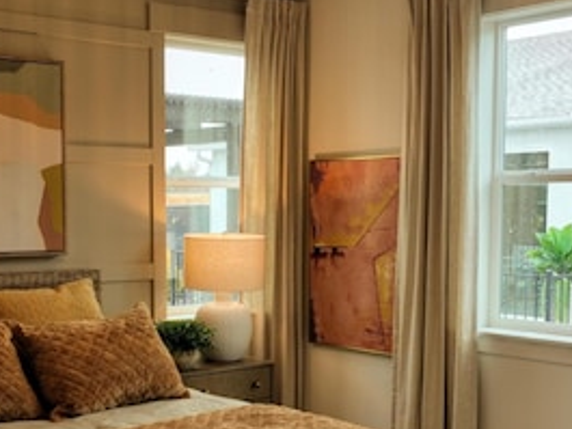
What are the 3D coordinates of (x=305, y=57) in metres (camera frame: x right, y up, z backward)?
(0.10, 0.83, -5.21)

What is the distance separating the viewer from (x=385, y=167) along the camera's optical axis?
15.7 ft

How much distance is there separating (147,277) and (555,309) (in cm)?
192

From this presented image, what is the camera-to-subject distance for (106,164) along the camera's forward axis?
4573 millimetres

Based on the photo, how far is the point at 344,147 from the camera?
5026mm

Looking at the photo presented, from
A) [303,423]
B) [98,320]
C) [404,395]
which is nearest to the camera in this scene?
[303,423]

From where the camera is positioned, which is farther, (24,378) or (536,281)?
(536,281)

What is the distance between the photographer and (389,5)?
15.9 ft

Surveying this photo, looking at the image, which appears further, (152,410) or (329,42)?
(329,42)

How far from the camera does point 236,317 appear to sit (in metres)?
4.59

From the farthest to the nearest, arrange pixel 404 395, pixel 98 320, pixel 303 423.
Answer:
1. pixel 404 395
2. pixel 98 320
3. pixel 303 423

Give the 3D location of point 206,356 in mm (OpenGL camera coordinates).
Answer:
(-386, -687, -4585)

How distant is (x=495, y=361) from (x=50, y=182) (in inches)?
84.9

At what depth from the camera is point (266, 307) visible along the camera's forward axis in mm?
5105

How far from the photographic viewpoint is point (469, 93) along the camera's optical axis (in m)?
4.35

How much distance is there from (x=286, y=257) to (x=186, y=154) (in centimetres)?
75

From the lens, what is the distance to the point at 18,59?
4.23 m

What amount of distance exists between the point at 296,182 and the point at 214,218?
1.57 ft

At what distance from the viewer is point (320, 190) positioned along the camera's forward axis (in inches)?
202

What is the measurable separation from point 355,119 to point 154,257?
124cm

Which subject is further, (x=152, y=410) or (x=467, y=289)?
(x=467, y=289)

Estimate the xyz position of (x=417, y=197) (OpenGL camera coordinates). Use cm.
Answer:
(61, 7, -452)

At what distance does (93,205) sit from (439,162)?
1.62 m
